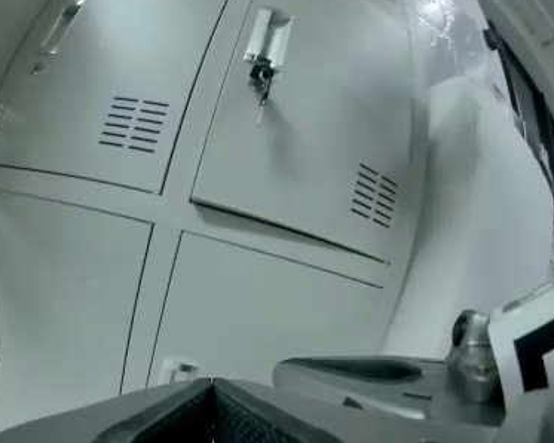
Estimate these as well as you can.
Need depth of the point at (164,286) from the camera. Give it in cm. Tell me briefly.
20.8 centimeters.
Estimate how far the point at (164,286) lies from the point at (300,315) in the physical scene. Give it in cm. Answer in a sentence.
That's roughly 16.2 centimeters.
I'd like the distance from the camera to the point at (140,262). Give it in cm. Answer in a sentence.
That's 20.1 centimeters.
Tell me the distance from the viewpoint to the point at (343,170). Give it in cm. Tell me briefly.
Roughly 27.3 centimeters.
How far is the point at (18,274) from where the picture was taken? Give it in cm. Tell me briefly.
Estimated at 14.7 centimeters.
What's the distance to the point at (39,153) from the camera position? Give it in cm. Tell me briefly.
Maybe 16.9 centimeters.
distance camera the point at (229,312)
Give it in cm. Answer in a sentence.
I'd estimate 22.9 centimeters.
